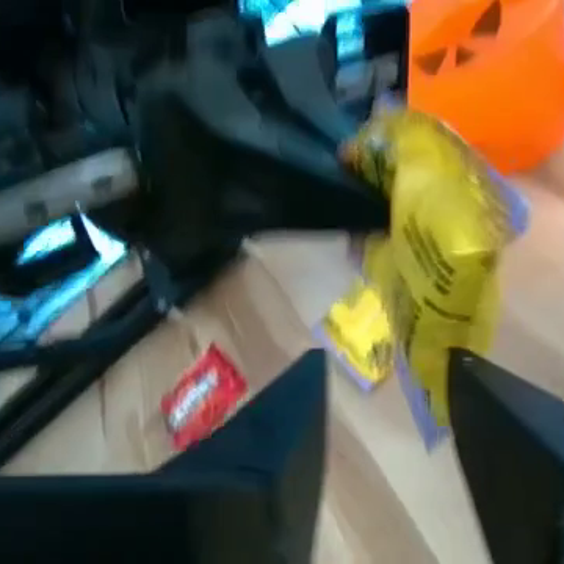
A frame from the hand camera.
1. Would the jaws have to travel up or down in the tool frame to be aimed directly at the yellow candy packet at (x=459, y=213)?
To aim directly at the yellow candy packet at (x=459, y=213), the end effector must shift, in its own frame, up.
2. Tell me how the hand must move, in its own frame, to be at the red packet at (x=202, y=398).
Measured from the fingertips in the tool frame, the red packet at (x=202, y=398) lies 0.135 m left, 0.191 m down and 0.278 m forward.
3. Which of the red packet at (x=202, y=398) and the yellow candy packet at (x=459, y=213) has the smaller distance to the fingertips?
Of the red packet at (x=202, y=398) and the yellow candy packet at (x=459, y=213), the one closer to the gripper's fingertips is the yellow candy packet.
